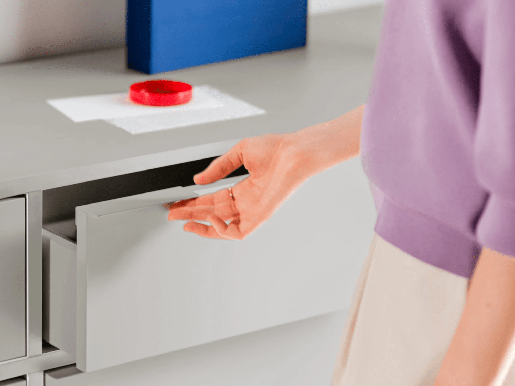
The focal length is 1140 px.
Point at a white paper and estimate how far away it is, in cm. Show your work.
Pixel: (125, 105)
Opposite edges: (51, 105), (223, 102)
Apparent span = sqrt((223 - 51)^2 + (105 - 102)^2) = 172 px
Real span: about 24.5 cm
Depth = focal length * real span / apparent span = 1140 * 24.5 / 172 = 162.4 cm
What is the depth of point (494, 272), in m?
1.052
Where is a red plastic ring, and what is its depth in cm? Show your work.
Pixel: (160, 92)
Opposite edges: (129, 92), (192, 93)
Apparent span = sqrt((192 - 129)^2 + (93 - 92)^2) = 63 px
Real span: about 9.2 cm
Depth = focal length * real span / apparent span = 1140 * 9.2 / 63 = 166.5 cm
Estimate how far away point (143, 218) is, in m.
1.398
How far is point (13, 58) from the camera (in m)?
1.851
